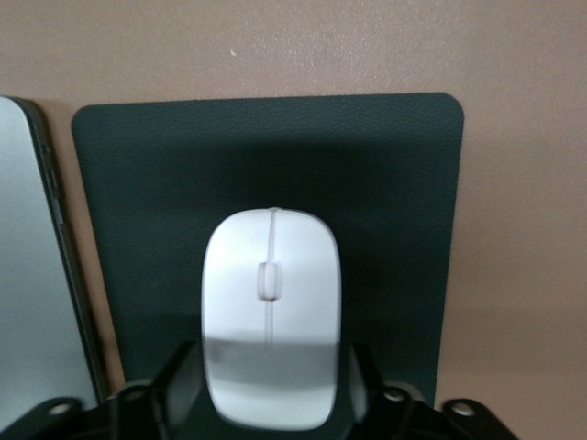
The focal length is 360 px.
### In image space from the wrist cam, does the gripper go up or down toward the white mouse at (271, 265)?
up

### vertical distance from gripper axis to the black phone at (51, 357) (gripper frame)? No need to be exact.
5 millimetres down

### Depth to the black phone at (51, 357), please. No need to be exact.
approx. 175 millimetres

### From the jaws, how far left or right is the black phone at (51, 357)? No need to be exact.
111 millimetres left

